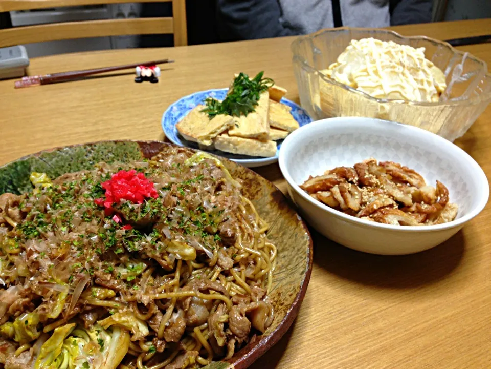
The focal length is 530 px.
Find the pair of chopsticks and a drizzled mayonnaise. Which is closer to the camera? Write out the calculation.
Pair of chopsticks: pixel (79, 74), depth ≈ 67.2 cm
Drizzled mayonnaise: pixel (388, 70), depth ≈ 55.9 cm
Comparison: 55.9 < 67.2
Closer to the camera: drizzled mayonnaise
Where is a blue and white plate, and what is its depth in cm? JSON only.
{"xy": [219, 94], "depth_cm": 61.9}
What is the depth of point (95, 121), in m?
0.596
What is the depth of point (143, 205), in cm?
39.6
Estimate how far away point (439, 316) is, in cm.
41.0
